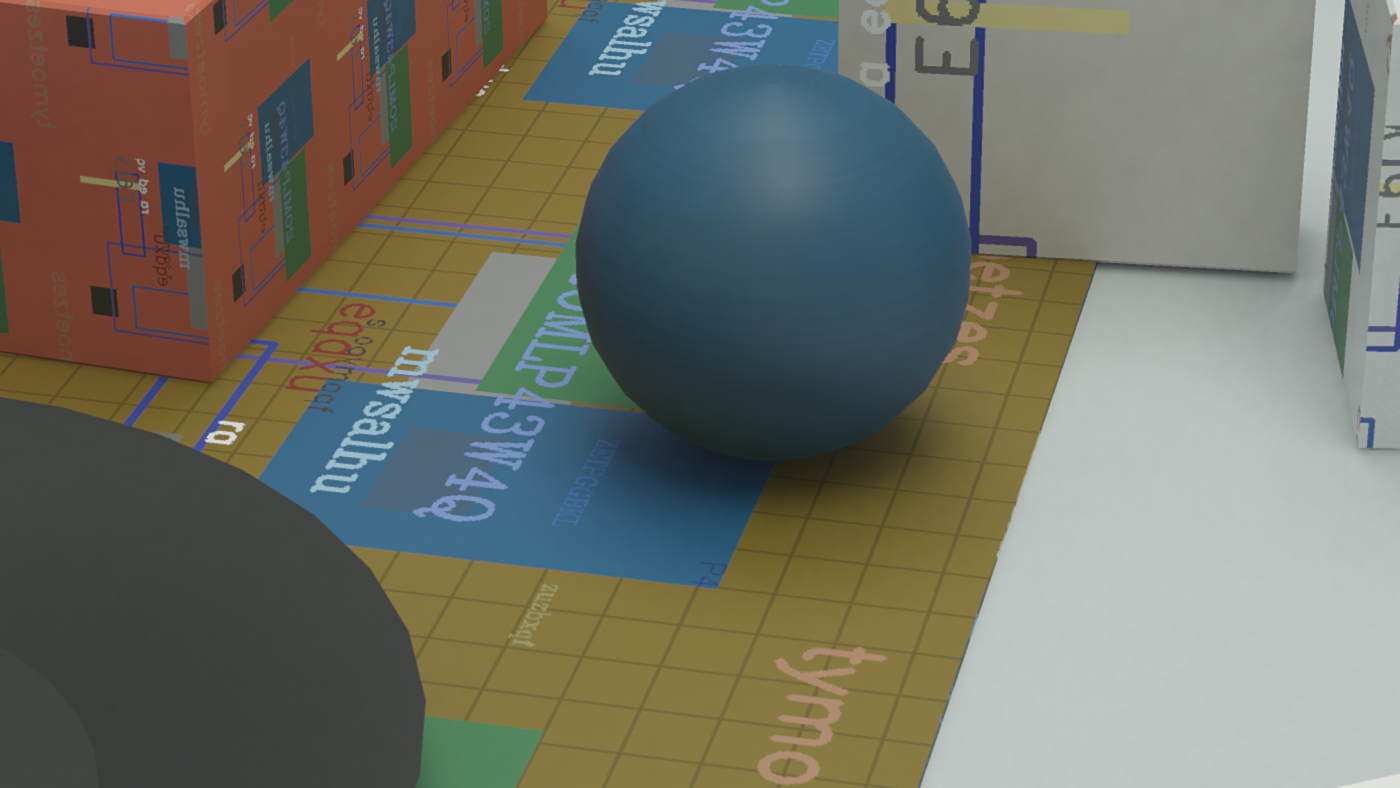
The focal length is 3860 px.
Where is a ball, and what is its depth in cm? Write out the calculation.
Position in the image: (773, 261)
Edge pixels: (773, 64), (773, 460)
Size in pixels = 460 - 64 = 396 px
Real size: about 6.5 cm
Depth = focal length * real size / size in pixels = 3860 * 6.5 / 396 = 63.4 cm
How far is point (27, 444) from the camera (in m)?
0.63
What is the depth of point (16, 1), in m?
0.66
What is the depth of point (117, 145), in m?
0.67
